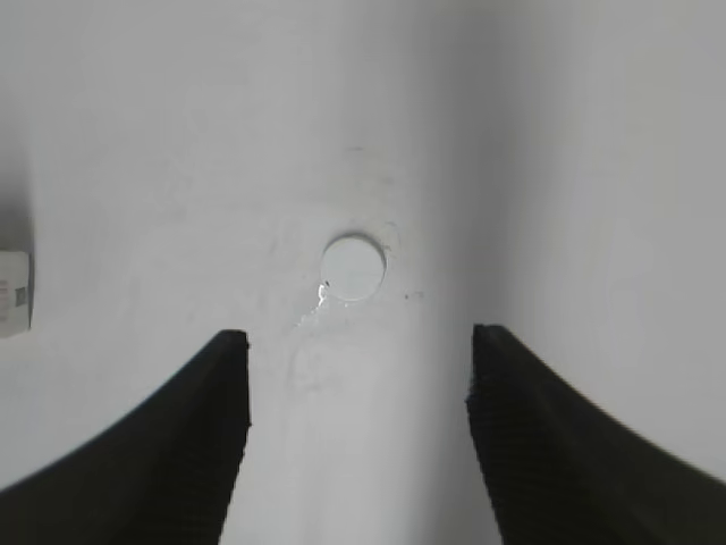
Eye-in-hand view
Hey, how wide's the cap?
Options: 2.7 cm | 3.8 cm
3.8 cm
What depth would a depth sensor at the camera report for the cap?
Options: 15.0 cm | 32.8 cm
32.8 cm
